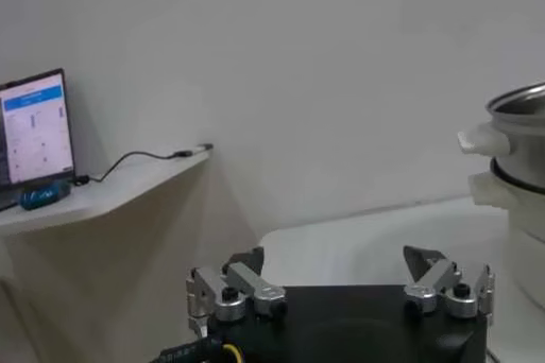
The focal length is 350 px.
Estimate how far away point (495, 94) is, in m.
0.671
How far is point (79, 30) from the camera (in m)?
0.765
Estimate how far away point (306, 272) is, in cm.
59.5
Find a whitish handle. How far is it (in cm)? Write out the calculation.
Position in the image: (481, 141)
Edges: (458, 139), (508, 139)
Span in the image = 508 − 458 = 50 px
Physical span ≈ 5.1 cm
Depth = focal length × physical span ÷ span in the image = 350 × 5.1 ÷ 50 = 35.7 cm
